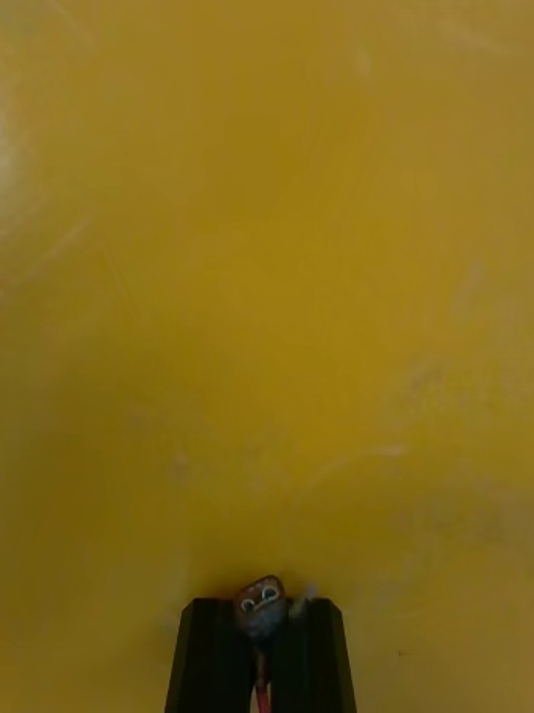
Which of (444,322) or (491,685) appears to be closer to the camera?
(444,322)

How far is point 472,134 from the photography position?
2.88 inches

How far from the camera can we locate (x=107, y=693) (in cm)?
10.9

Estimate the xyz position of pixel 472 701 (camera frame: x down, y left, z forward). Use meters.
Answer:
(0.058, -0.035, 0.106)

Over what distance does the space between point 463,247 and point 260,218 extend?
26mm

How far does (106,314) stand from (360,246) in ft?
0.116

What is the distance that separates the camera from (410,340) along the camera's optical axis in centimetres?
8.3

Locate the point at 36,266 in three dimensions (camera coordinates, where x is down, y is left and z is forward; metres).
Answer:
(-0.012, 0.031, 0.081)

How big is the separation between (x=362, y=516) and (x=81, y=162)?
0.064 meters

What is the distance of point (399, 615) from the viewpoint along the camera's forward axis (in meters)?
0.100

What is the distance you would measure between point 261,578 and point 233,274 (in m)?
0.049

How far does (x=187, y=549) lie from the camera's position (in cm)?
9.7

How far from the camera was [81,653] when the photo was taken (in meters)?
0.105

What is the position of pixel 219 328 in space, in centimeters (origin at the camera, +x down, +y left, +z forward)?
(-0.4, 0.6, 8.3)

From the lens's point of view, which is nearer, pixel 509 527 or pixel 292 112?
pixel 292 112

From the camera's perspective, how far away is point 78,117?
0.242 feet

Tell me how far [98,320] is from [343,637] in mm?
61

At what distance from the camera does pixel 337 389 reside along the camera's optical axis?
0.283ft

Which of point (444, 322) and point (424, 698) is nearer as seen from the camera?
point (444, 322)

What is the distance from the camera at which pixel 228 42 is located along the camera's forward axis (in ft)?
0.230
